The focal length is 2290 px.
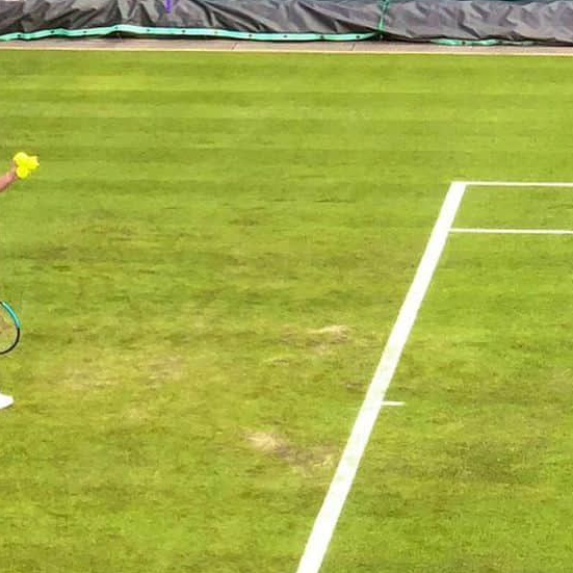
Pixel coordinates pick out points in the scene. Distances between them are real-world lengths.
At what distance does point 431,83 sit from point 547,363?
872cm

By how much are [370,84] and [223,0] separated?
3.20m

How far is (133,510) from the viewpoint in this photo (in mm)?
13388

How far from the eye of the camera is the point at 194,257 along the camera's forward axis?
18.5 meters

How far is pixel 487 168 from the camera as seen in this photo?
825 inches

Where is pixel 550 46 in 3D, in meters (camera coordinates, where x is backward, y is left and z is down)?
(-26.02, -3.00, -2.73)

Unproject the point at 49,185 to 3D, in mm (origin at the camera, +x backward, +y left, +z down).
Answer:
(-20527, 2132, -907)

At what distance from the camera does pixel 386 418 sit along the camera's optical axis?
1488cm

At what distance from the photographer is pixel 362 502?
13.5 meters

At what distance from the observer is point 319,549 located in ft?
42.0

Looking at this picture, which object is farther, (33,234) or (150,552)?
(33,234)

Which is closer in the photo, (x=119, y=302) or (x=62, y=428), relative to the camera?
(x=62, y=428)

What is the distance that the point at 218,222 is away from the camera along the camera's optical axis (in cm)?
1939

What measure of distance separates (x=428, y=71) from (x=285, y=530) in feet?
40.5

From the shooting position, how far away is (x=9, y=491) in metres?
13.7

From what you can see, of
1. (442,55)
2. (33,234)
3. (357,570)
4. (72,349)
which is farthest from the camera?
(442,55)

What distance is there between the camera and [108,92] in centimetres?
2401

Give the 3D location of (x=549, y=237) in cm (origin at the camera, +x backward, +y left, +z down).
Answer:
(-1889, -217, -40)

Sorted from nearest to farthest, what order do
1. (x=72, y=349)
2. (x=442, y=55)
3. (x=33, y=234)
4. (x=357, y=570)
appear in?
(x=357, y=570), (x=72, y=349), (x=33, y=234), (x=442, y=55)

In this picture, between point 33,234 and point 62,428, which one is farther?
point 33,234

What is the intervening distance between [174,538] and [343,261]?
568 centimetres

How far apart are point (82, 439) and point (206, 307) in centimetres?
292

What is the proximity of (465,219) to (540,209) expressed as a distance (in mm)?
711
